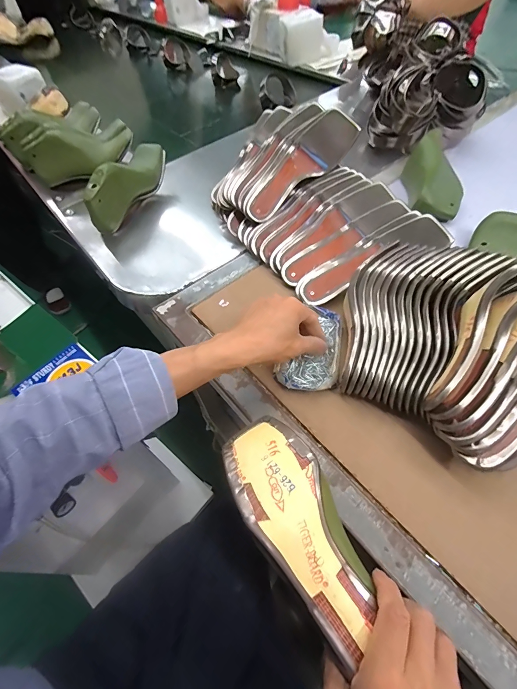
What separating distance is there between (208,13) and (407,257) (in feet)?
6.195

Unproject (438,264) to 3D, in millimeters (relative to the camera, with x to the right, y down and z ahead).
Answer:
(228, -101, 418)

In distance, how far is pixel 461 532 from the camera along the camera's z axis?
32.5 cm

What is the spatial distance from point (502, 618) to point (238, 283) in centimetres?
48.3

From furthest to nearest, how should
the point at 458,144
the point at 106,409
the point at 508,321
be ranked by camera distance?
1. the point at 458,144
2. the point at 508,321
3. the point at 106,409

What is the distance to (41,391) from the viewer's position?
27.5 centimetres

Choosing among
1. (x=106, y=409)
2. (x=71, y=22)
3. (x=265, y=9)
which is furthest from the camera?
(x=71, y=22)

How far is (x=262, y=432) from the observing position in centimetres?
32.3

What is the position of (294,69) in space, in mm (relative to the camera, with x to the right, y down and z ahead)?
(124, -946, 1137)

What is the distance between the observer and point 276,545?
246 millimetres

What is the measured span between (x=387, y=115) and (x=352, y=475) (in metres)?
0.698

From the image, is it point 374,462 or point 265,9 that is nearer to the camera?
point 374,462

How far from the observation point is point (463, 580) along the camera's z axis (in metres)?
0.302

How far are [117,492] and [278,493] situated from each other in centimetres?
64.9

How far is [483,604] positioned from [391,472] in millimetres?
124

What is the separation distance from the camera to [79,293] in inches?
60.33

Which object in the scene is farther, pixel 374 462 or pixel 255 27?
pixel 255 27

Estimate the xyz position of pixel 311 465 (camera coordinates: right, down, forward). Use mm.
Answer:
(45, 102, 280)

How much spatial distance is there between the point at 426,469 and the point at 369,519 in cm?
8.5

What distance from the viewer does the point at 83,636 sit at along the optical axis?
0.422 metres

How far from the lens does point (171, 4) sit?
4.743 feet

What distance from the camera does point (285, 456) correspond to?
0.291 metres

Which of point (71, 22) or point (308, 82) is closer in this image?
point (308, 82)
